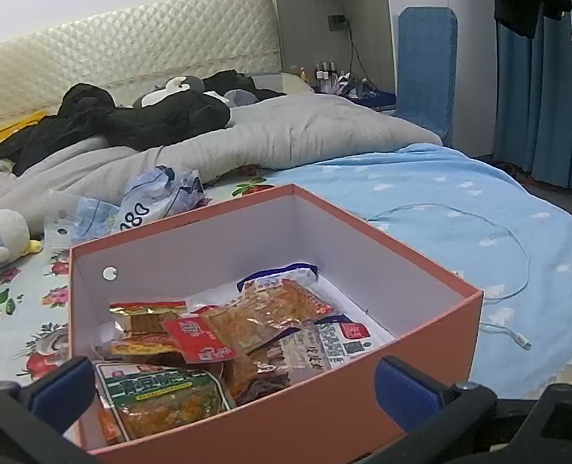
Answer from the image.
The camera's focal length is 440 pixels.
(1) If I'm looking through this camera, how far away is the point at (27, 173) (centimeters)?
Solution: 88.8 centimetres
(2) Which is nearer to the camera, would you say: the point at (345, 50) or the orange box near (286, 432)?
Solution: the orange box near (286, 432)
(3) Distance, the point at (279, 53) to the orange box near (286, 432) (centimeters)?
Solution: 214.7 centimetres
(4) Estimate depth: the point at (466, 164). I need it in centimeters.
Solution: 90.3 centimetres
